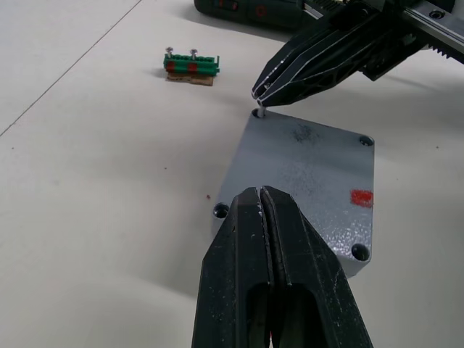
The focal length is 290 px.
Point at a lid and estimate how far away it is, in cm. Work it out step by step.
Location: (312, 181)
Edge pixels: (234, 155), (372, 212)
Apparent size = sqrt((372 - 234)**2 + (212 - 155)**2) = 149 px
Real size ~ 7.1 cm
Depth = focal length * real size / apparent size = 290 * 7.1 / 149 = 13.8 cm
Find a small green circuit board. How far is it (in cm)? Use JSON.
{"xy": [190, 66], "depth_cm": 25.2}
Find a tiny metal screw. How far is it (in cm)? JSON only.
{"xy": [259, 111], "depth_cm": 16.2}
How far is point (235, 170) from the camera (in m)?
0.143
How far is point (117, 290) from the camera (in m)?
0.153
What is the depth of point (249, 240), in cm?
6.6
